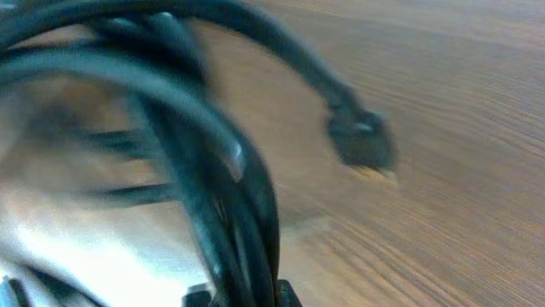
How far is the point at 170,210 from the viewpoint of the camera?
484 mm

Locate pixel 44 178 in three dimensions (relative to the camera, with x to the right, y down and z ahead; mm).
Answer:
(-435, 48, 683)

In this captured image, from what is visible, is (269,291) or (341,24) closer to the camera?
(269,291)

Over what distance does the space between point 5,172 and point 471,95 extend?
0.888 m

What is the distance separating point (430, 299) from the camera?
296mm

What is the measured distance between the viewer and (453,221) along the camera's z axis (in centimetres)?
31.7

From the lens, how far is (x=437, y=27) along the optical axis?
0.425 meters

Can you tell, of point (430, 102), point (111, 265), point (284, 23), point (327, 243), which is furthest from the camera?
point (284, 23)

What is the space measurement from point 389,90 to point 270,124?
15.0 centimetres

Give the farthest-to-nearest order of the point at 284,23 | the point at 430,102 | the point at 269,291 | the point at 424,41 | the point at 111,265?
the point at 284,23
the point at 111,265
the point at 424,41
the point at 430,102
the point at 269,291

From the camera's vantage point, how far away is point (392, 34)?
17.80 inches

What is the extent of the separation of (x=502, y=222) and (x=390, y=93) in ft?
0.578

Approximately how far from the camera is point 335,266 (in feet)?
1.132

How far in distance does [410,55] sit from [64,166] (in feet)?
2.004

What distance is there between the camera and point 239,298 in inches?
2.86

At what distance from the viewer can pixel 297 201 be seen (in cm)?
40.0

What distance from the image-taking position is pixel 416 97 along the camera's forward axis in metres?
0.393

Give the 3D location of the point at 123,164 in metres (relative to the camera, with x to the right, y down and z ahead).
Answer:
(-0.240, 0.017, 0.583)

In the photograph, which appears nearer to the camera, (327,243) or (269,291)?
(269,291)

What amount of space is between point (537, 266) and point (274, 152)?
10.87 inches

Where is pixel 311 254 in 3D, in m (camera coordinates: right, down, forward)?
(0.039, 0.100, 0.361)

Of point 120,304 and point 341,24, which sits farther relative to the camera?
point 341,24

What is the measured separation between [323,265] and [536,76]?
0.873 ft
